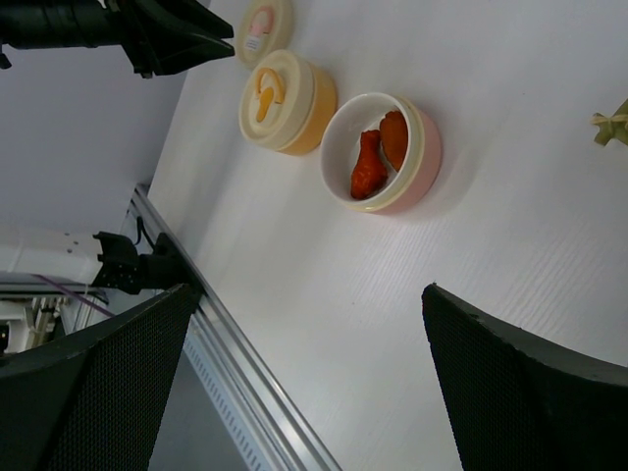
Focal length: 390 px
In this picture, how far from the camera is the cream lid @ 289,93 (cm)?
The depth is 43.7 cm.

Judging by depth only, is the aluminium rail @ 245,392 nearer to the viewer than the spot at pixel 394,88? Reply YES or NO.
NO.

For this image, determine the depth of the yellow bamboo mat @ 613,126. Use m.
The camera is 0.253 m from the yellow bamboo mat @ 613,126.

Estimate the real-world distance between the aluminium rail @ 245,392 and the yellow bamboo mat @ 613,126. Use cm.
Roughly 50.3 cm in a straight line.

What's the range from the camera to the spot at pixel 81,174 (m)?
The depth is 0.822 m.

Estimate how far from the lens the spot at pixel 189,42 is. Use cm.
I'd estimate 38.3 cm.

